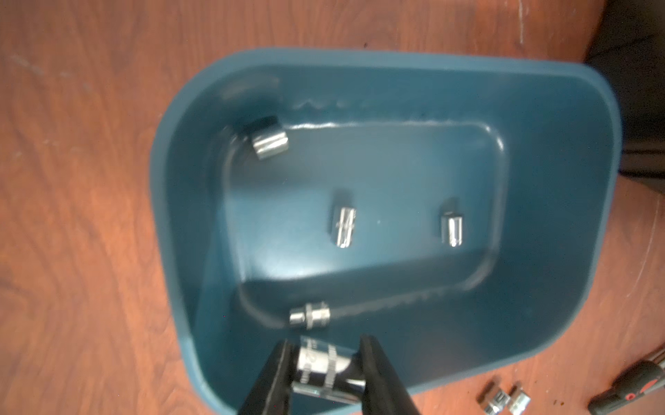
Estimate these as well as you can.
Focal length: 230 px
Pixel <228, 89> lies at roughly 93 millimetres from the camera.
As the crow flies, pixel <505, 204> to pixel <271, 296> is 204 millimetres.
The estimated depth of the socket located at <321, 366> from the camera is 82 millimetres.
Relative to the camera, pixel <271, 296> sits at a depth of 170 millimetres.
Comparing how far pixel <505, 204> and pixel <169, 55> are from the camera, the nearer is pixel <169, 55>.
